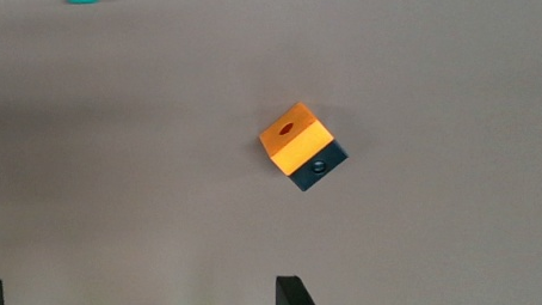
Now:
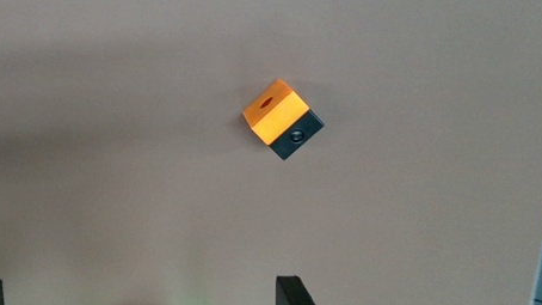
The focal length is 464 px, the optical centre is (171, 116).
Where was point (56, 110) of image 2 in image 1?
[61, 129]
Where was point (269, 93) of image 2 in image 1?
[289, 118]
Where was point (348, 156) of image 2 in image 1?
[368, 183]
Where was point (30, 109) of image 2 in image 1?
[33, 127]
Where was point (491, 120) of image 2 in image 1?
[522, 150]
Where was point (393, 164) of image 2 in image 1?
[415, 193]
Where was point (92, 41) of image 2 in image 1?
[101, 57]
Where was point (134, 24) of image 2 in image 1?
[146, 41]
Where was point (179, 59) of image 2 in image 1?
[194, 79]
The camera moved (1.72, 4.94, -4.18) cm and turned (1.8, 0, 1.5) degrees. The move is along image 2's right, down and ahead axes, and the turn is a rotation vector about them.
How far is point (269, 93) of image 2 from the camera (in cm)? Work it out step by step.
Same point in image 1: (289, 118)
Lens distortion: small
Without the rotation = (289, 118) rotated by (-1.8, 0, -1.5) degrees = (289, 129)
Shift in y = 129 - 93 = 36 px
Pixels from centre = 129 - 116 = 13 px
Depth = (focal length * move down - pixels from centre * move ahead) / shift = (464 * 4.94 - 13 * (-4.18)) / 36 = (2292.16 - (-54.34)) / 36 = 2346.5 / 36 = 65.2 cm
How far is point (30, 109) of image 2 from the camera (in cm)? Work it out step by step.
Same point in image 1: (33, 127)
Lens distortion: small
Without the rotation = (33, 127) rotated by (-1.8, 0, -1.5) degrees = (33, 145)
Shift in y = 145 - 109 = 36 px
Pixels from centre = 145 - 116 = 29 px
Depth = (focal length * move down - pixels from centre * move ahead) / shift = (464 * 4.94 - 29 * (-4.18)) / 36 = (2292.16 - (-121.22)) / 36 = 2413.38 / 36 = 67.0 cm
